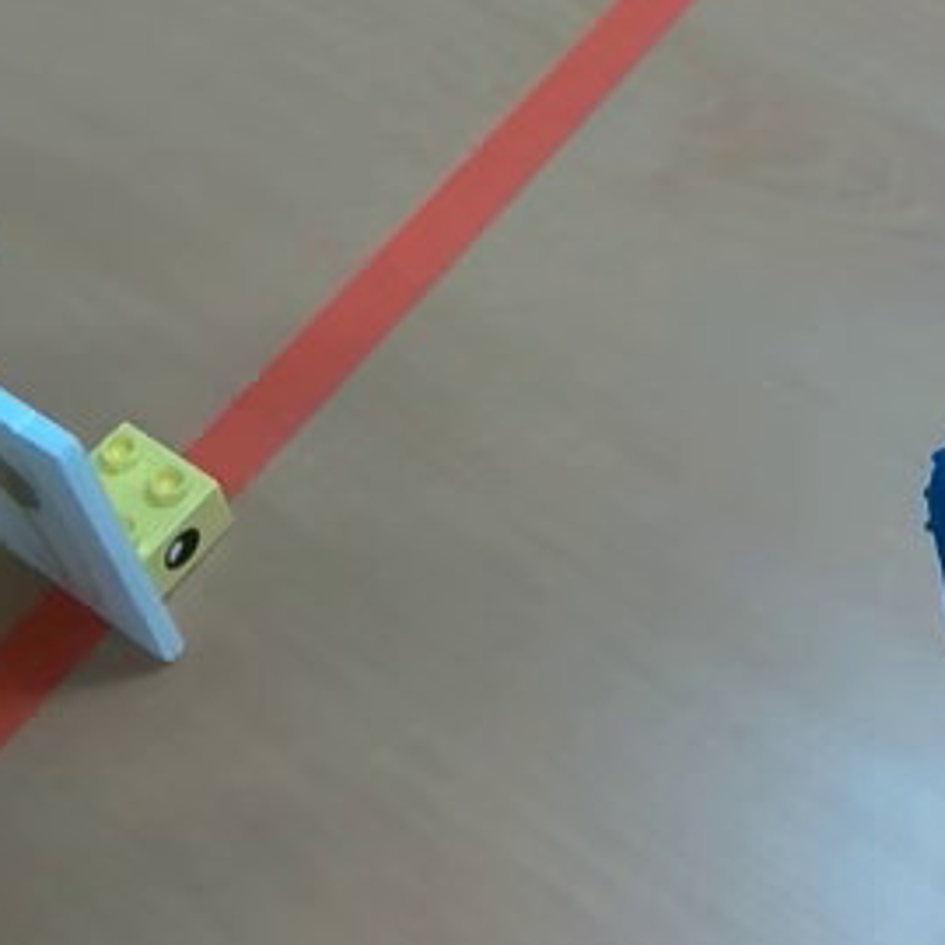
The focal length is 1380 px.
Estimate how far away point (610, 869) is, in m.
0.30
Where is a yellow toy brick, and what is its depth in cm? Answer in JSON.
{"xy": [169, 505], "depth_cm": 32.5}
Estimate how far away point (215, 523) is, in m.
0.34
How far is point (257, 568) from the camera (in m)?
0.34
